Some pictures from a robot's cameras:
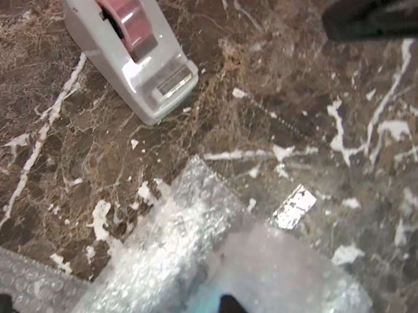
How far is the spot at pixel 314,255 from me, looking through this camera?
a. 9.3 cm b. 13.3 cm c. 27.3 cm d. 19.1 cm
c. 27.3 cm

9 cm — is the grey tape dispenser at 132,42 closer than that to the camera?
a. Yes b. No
b. No

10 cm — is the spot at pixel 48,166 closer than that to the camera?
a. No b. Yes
a. No

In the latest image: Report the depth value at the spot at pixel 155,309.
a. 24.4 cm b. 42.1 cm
a. 24.4 cm

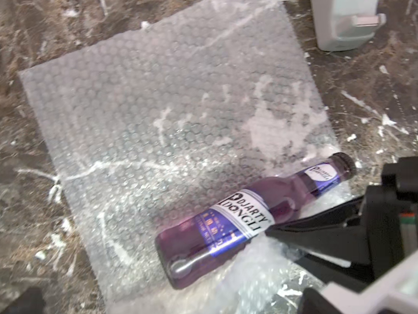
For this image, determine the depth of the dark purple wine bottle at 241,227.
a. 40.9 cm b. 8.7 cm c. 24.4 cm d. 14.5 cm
c. 24.4 cm

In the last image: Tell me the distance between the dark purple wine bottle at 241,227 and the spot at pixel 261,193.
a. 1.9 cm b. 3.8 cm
b. 3.8 cm

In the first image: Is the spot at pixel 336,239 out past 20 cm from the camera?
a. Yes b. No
a. Yes

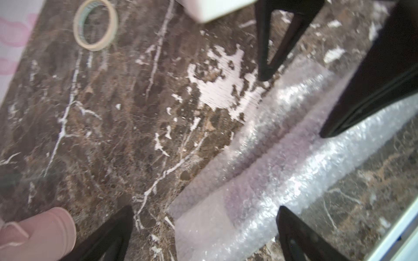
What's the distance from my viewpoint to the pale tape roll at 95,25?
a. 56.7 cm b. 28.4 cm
b. 28.4 cm

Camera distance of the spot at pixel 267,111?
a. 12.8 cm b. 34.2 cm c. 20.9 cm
c. 20.9 cm

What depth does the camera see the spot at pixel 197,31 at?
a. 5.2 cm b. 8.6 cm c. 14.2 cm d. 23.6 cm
d. 23.6 cm

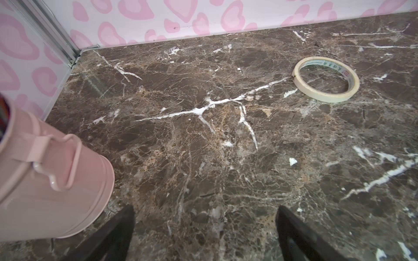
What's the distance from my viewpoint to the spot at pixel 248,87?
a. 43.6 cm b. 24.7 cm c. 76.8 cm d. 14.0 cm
b. 24.7 cm

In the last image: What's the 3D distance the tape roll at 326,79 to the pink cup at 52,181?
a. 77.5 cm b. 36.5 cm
b. 36.5 cm

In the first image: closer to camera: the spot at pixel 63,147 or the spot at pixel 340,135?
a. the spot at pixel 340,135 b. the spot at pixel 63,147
b. the spot at pixel 63,147

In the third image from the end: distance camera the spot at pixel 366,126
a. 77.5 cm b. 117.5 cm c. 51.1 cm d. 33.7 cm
d. 33.7 cm

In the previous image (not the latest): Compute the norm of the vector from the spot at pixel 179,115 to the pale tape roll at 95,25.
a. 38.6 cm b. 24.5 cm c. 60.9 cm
b. 24.5 cm

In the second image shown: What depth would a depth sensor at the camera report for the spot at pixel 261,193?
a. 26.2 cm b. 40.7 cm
a. 26.2 cm

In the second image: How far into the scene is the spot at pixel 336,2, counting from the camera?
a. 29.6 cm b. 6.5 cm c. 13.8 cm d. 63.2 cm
a. 29.6 cm

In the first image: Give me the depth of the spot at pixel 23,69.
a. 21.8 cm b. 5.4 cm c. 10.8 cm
a. 21.8 cm

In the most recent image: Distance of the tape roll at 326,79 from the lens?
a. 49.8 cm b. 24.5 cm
b. 24.5 cm

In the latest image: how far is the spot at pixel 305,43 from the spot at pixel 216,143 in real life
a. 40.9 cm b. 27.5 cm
b. 27.5 cm

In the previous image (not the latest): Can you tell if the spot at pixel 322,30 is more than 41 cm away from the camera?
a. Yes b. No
b. No

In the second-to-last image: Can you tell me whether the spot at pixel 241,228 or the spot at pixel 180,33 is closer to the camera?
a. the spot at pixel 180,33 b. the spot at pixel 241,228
b. the spot at pixel 241,228

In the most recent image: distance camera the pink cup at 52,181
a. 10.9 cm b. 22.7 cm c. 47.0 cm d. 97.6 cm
a. 10.9 cm

